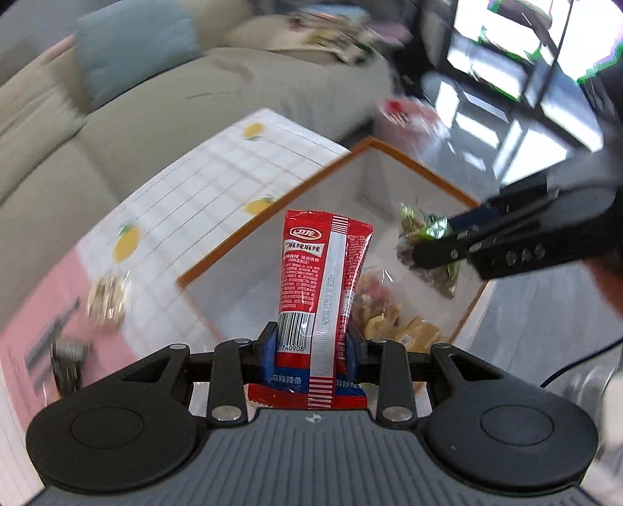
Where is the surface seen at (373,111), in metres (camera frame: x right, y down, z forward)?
(0.214, -0.522, 0.913)

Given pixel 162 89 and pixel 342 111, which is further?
pixel 342 111

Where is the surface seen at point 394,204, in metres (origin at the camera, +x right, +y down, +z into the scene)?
(0.113, -0.077, 0.388)

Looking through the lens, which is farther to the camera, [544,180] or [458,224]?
[458,224]

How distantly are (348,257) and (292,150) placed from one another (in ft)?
1.304

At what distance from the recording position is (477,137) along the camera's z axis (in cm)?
152.3

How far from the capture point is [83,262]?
37.3 centimetres

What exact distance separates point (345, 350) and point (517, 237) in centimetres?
9.3

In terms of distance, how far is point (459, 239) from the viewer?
14.3cm

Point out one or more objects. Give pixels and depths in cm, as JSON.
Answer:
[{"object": "white box", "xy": [273, 217], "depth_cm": 28.5}, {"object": "red spicy-strip packet", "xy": [323, 280], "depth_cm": 14.2}]

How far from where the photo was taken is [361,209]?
0.408m

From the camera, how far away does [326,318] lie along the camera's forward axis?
134 mm

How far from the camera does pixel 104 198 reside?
469 millimetres

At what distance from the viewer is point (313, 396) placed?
0.121 m

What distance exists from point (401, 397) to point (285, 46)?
108.6 centimetres

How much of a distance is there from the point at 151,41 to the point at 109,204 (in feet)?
2.234

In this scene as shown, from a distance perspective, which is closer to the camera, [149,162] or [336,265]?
[336,265]

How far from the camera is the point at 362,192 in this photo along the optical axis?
416 millimetres
